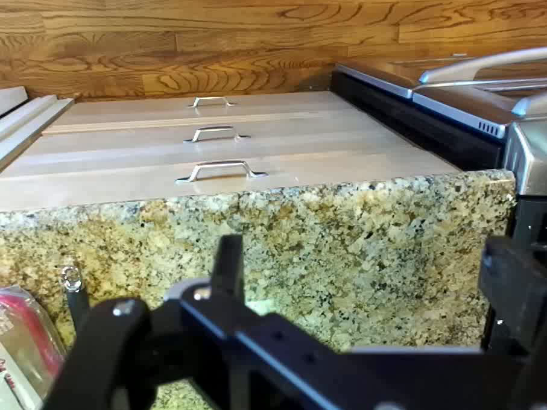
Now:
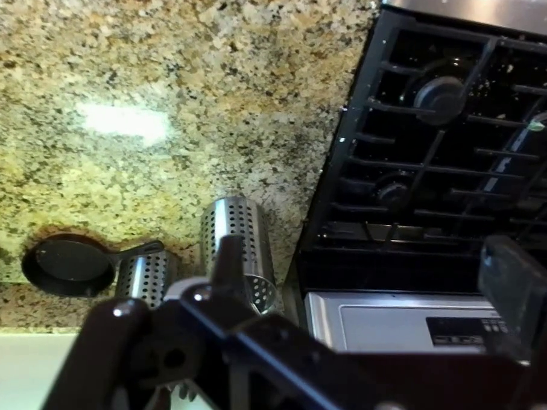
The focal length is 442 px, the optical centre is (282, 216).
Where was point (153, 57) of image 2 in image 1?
[306, 293]
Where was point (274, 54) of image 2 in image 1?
[420, 261]
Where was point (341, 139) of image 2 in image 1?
[498, 322]
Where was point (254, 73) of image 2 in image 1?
[403, 282]
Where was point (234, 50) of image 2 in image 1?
[382, 268]
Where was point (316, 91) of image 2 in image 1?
[465, 282]
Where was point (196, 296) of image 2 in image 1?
on the gripper
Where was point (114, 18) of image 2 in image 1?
[270, 270]
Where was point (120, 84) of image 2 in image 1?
hidden
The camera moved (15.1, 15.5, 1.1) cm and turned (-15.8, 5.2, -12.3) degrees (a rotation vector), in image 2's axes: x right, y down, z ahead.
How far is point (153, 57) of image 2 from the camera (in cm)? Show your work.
Same point in image 1: (306, 293)
Lens distortion: small
With the camera's turn undone = (306, 293) rotated by (15.8, -5.2, 12.3) degrees = (262, 170)
Disparity in y = 170 - 57 = 113 px
Pixels from centre = 170 - 216 = -46 px
Depth = (focal length × move down - pixels from centre × move ahead) / disparity = (442 × 15.5 - (-46) × 1.1) / 113 = (6851 - (-50.6)) / 113 = 6901.6 / 113 = 61.1 cm
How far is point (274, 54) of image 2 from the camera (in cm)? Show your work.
Same point in image 1: (420, 261)
Lens distortion: small
With the camera's turn undone = (420, 261) rotated by (15.8, -5.2, 12.3) degrees = (378, 163)
Disparity in y = 163 - 54 = 109 px
Pixels from centre = 163 - 216 = -53 px
Depth = (focal length × move down - pixels from centre × move ahead) / disparity = (442 × 15.5 - (-53) × 1.1) / 109 = (6851 - (-58.3)) / 109 = 6909.3 / 109 = 63.4 cm
